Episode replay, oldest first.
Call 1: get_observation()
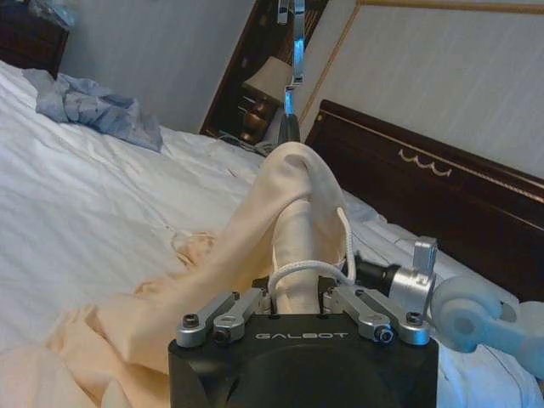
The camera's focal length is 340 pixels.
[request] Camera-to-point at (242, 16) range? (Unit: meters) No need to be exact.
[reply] About 3.6 m
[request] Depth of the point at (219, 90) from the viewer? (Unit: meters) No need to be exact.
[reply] About 3.8 m
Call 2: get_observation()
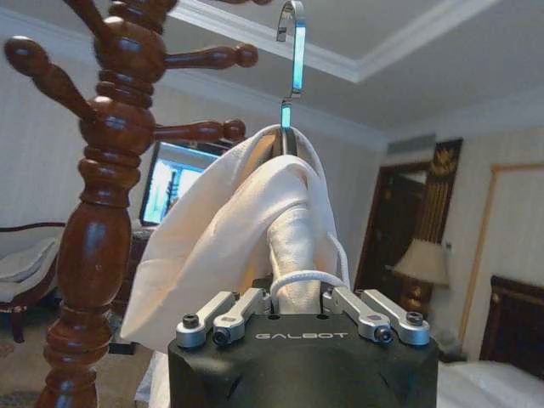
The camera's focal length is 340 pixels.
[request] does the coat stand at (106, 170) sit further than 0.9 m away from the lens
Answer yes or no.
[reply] No
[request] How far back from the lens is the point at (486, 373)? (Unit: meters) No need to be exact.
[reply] About 1.8 m
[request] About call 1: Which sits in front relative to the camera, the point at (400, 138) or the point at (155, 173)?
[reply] The point at (155, 173)
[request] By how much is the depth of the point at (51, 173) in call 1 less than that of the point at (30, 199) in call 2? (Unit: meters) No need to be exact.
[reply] 2.3 m
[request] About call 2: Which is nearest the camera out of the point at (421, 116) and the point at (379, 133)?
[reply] The point at (421, 116)
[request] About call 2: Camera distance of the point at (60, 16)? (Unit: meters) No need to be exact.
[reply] About 2.7 m
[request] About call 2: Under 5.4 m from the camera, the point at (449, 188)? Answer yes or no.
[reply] Yes
